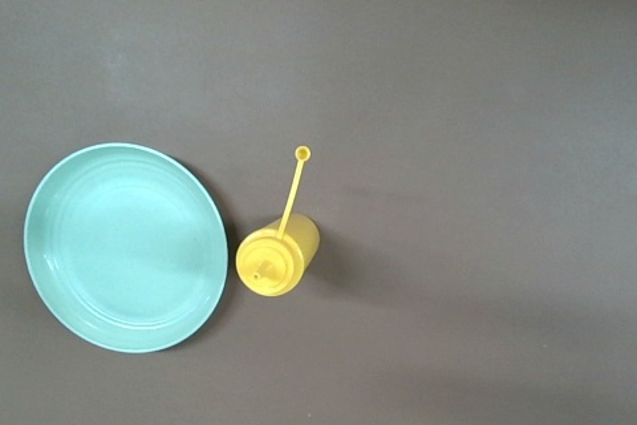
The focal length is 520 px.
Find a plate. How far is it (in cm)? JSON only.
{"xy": [126, 249], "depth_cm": 50.2}
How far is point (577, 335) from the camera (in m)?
0.491
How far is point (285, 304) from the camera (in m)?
0.508
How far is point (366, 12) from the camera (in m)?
0.447
